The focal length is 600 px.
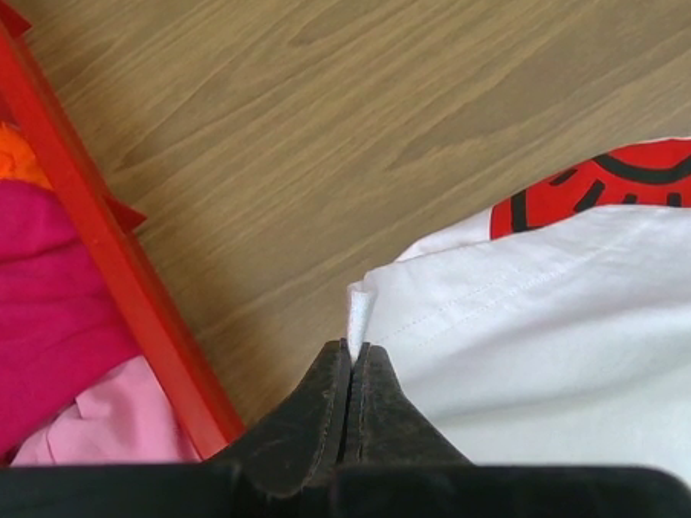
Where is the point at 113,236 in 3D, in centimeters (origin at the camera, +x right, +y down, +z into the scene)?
(-9.8, -0.9, 26.0)

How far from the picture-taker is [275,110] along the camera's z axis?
0.34 metres

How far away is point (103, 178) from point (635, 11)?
0.31 meters

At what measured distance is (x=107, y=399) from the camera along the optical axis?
0.864 feet

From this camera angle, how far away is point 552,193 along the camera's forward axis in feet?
0.94

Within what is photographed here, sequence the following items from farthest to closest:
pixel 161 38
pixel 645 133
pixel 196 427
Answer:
1. pixel 161 38
2. pixel 645 133
3. pixel 196 427

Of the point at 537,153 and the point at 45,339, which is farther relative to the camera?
the point at 537,153

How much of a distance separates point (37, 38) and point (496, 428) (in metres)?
0.35

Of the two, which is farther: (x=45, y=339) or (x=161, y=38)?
(x=161, y=38)

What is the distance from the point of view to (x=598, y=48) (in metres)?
0.32

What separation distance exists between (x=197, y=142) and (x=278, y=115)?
49 mm

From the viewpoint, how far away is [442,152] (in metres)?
0.32

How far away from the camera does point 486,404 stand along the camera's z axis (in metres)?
0.24

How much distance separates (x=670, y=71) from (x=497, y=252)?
150 millimetres

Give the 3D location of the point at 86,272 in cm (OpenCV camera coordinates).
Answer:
(-12.2, 0.7, 28.8)

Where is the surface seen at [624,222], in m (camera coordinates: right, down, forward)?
(0.125, -0.016, 0.261)

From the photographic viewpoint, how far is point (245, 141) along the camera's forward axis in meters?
0.34

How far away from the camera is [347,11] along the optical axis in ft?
1.14

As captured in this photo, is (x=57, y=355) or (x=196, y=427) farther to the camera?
(x=57, y=355)

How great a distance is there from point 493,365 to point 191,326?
170 mm

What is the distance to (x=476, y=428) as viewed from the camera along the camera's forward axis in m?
0.24

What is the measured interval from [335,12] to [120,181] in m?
0.16

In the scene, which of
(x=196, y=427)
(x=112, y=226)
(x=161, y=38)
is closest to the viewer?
(x=196, y=427)
